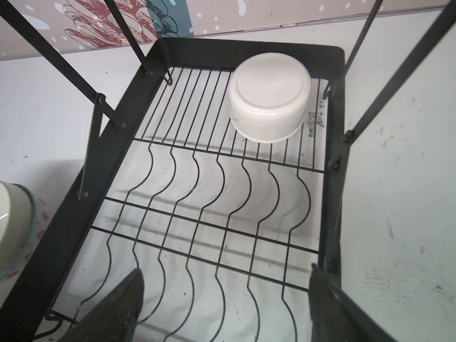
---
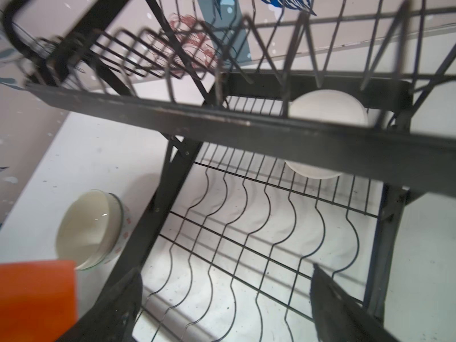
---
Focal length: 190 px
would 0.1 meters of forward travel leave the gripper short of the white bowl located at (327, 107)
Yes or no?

Yes.

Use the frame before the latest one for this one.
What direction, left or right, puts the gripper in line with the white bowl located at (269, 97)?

right

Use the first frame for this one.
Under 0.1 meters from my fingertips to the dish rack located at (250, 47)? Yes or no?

No.

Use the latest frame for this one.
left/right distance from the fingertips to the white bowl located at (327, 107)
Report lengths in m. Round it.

0.13 right

